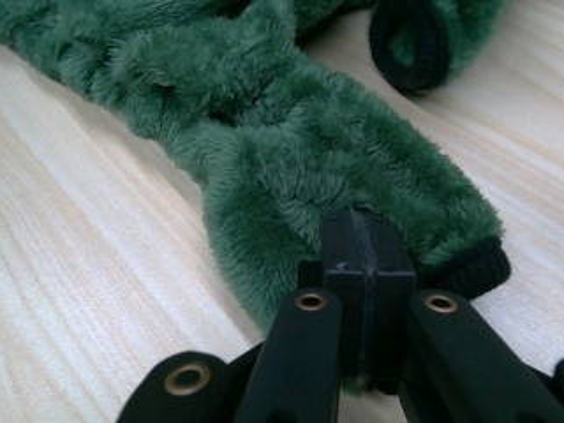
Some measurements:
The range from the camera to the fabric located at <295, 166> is ten centimetres.
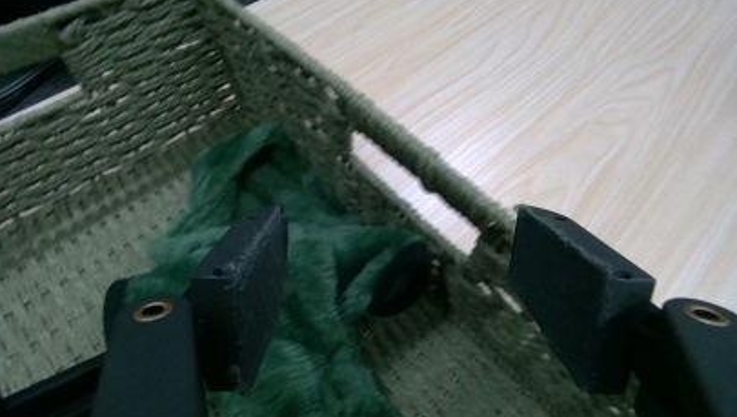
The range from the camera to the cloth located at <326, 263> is seventeen centimetres.
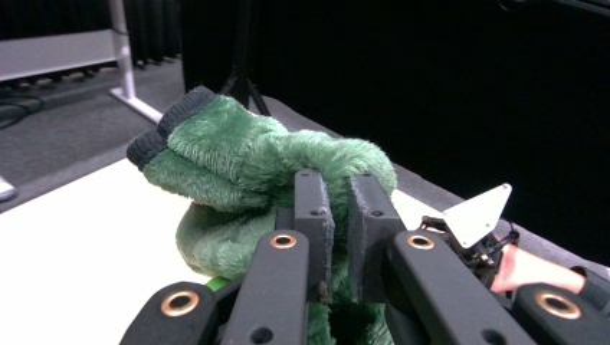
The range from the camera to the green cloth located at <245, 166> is fourteen centimetres.
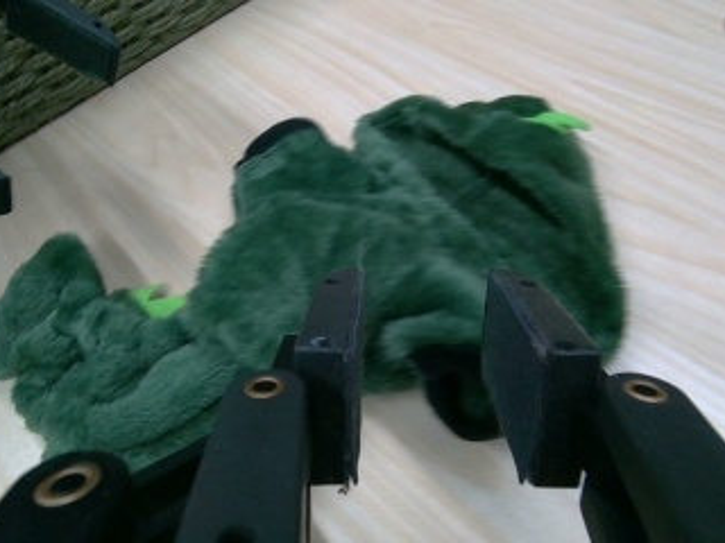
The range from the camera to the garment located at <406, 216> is eighteen centimetres.
